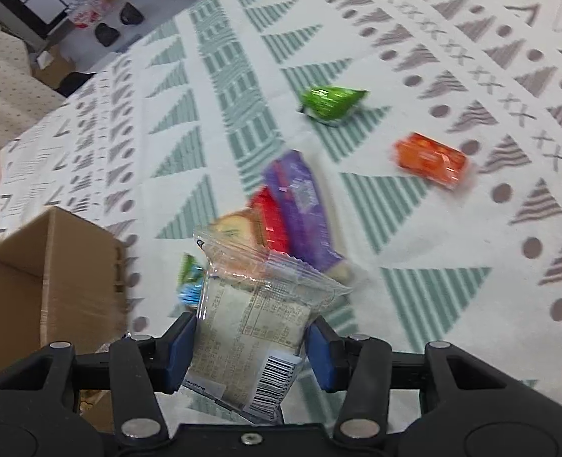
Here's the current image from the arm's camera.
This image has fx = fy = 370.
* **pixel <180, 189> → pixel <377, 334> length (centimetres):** 25
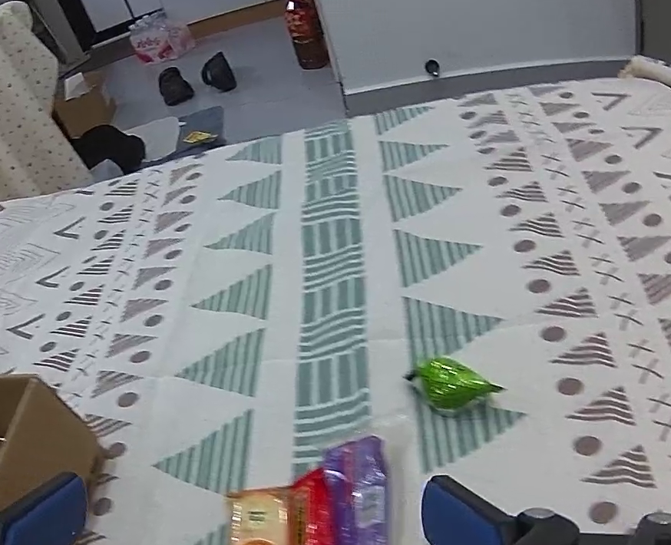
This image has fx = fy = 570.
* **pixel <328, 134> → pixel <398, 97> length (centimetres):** 104
